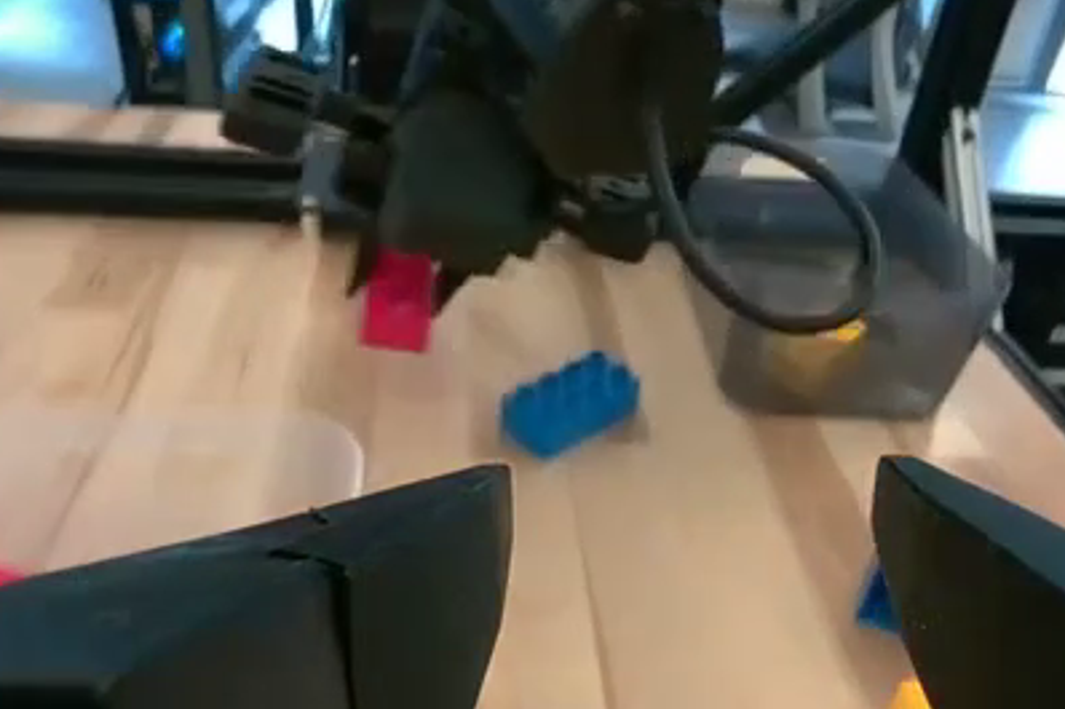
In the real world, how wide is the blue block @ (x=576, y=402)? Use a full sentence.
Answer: The blue block @ (x=576, y=402) is approximately 3.5 cm in width.
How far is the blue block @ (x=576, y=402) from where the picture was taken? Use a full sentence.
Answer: The blue block @ (x=576, y=402) sits 41.2 cm from the camera.
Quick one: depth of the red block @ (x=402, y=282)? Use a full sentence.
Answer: The estimated depth of the red block @ (x=402, y=282) from the camera is 40.1 cm.
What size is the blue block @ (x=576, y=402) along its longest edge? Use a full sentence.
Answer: The longest measurement of the blue block @ (x=576, y=402) is around 6.9 cm.
